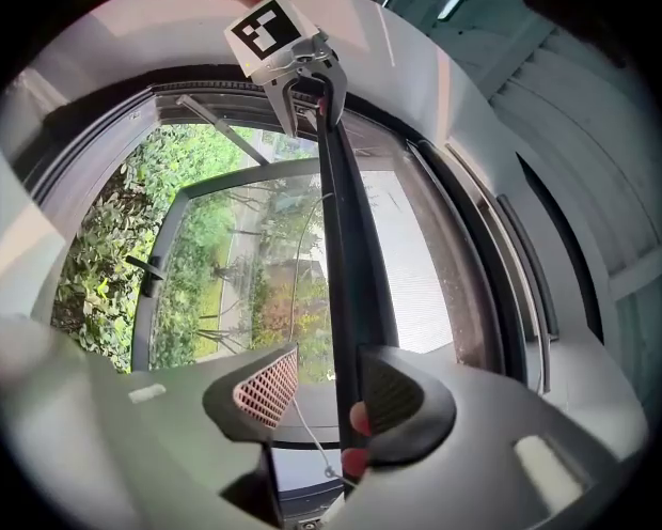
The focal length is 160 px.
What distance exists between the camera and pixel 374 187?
433 mm

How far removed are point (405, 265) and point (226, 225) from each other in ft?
1.54

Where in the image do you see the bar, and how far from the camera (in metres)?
(344, 236), 0.118 metres

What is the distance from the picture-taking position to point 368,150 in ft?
1.39

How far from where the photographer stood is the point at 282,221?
39.3cm

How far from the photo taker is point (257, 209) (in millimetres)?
413

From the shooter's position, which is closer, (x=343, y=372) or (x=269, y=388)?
(x=269, y=388)

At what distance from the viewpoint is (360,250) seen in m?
0.11

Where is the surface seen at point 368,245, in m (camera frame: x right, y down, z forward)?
(0.027, -0.014, 0.115)

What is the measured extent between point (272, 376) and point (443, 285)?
0.36 m

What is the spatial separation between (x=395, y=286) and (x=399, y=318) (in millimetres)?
65

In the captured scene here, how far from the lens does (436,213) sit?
334 mm

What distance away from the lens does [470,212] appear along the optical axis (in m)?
0.28

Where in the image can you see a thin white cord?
(301, 419)

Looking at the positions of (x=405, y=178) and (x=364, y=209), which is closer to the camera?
(x=364, y=209)

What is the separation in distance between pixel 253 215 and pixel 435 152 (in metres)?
0.55

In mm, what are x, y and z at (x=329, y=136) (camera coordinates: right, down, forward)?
(-1, -149, 159)

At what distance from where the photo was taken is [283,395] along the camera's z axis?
81 mm

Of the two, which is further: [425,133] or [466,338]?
[425,133]
